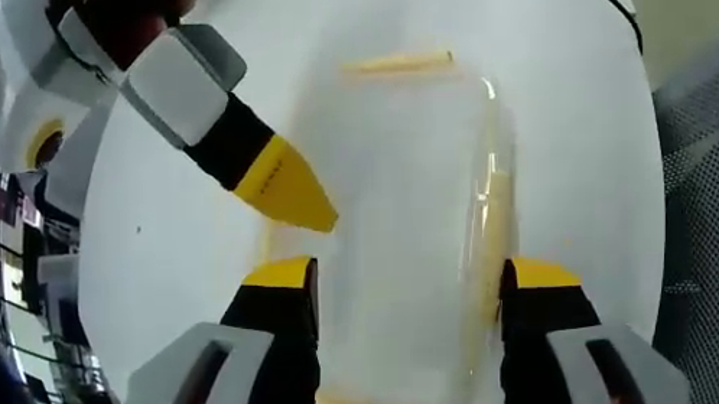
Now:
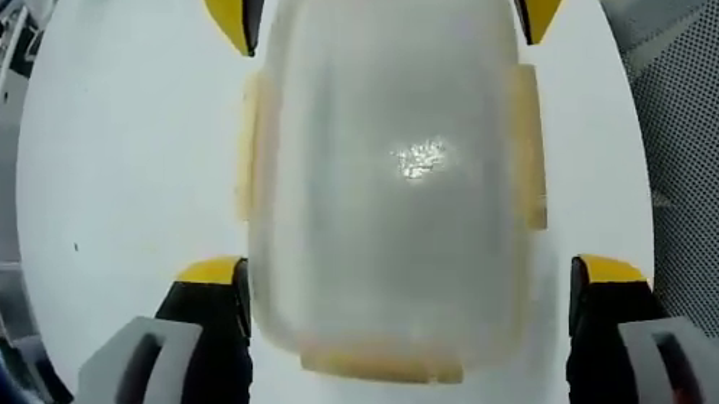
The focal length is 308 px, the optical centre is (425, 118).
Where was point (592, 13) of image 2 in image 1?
[643, 103]
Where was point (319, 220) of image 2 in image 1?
[343, 269]
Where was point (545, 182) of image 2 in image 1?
hidden
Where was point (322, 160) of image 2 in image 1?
[356, 221]
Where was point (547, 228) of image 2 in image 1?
hidden
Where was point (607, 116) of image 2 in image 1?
[635, 220]
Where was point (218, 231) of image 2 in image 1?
[263, 255]
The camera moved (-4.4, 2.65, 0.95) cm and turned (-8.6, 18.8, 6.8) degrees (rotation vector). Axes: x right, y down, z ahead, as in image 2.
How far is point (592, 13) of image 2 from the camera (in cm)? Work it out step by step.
Match in image 1: (643, 103)
Lens distortion: too large to triangulate
Depth by eye ≈ 20.3 cm
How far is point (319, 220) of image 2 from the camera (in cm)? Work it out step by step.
Match in image 1: (343, 269)
Lens distortion: too large to triangulate
Depth by eye ≈ 16.9 cm
